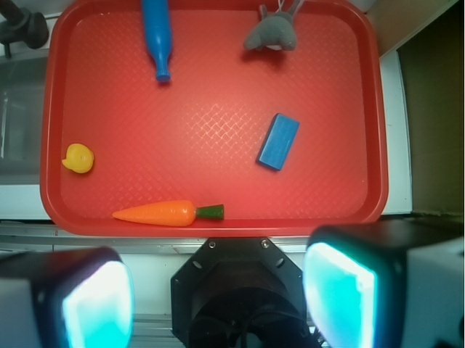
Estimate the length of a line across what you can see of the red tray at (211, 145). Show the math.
Actual span ~ 39.0 cm
Opposite edges: (43, 118), (383, 118)
Apparent span = 383 - 43 = 340 px
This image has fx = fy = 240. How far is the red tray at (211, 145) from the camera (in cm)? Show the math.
Depth = focal length * actual span / apparent span = 240 * 39.0 / 340 = 27.5 cm
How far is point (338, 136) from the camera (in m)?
0.276
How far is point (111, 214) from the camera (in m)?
0.268
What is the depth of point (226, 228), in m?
0.254
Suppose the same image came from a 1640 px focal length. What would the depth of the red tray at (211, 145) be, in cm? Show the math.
Depth = focal length * actual span / apparent span = 1640 * 39.0 / 340 = 188.1 cm
